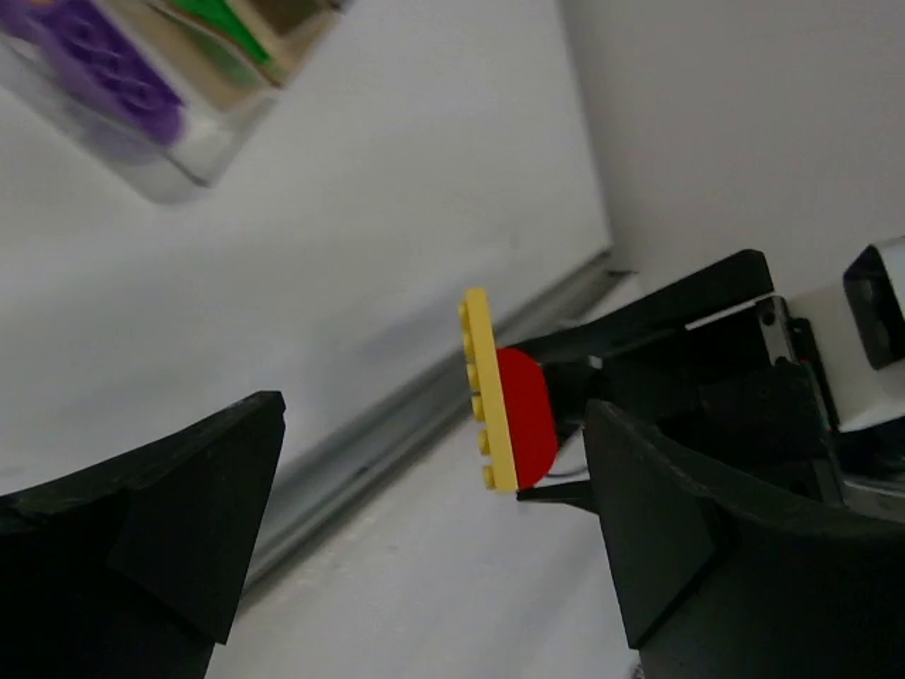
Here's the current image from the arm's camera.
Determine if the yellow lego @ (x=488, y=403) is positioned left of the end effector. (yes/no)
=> no
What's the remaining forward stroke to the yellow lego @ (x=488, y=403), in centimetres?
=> 5.4 cm
